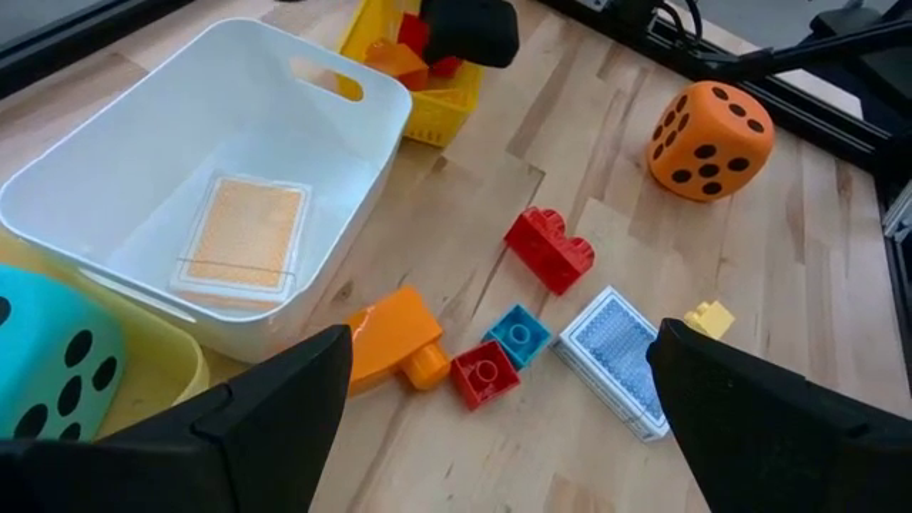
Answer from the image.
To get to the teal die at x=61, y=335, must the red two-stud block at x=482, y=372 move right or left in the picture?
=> Left.
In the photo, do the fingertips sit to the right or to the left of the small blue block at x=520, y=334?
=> Left.
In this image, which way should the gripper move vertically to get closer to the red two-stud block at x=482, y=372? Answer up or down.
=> Down.
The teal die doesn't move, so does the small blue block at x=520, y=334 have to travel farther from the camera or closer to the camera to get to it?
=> Closer.
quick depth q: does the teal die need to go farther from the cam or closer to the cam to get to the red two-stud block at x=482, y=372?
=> Farther.
